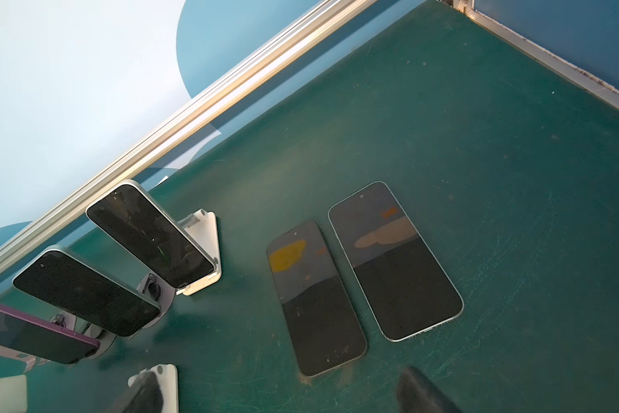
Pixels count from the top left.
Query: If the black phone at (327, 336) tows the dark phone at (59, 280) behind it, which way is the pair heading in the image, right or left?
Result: Right.
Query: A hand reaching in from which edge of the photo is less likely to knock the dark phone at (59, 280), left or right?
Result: Right.
